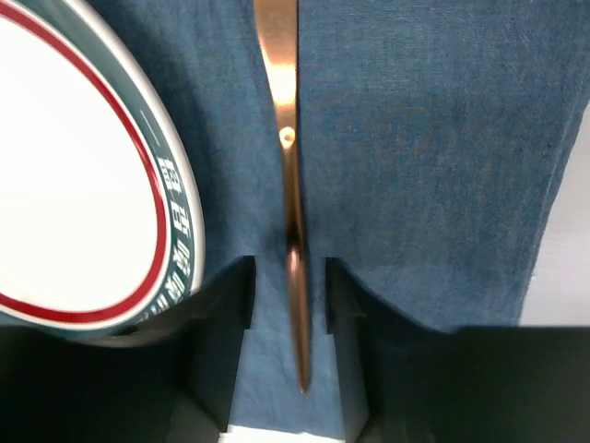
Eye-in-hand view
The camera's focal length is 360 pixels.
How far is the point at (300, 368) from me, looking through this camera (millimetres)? 187
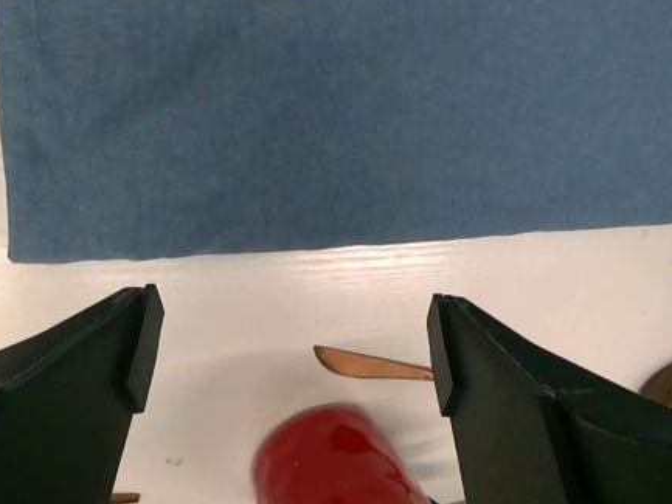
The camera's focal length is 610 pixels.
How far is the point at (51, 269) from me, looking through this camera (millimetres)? 260
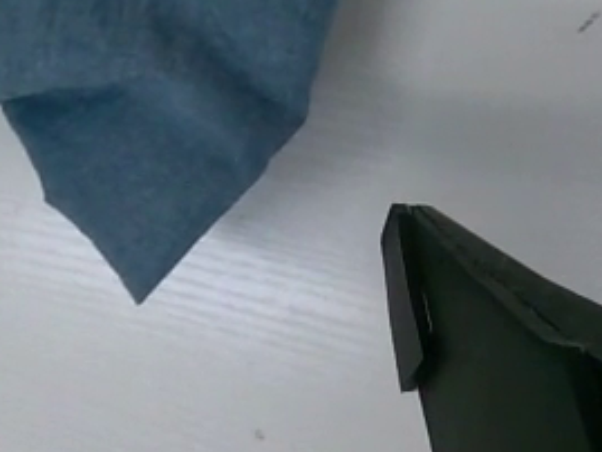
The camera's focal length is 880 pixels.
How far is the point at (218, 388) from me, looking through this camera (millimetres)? 290
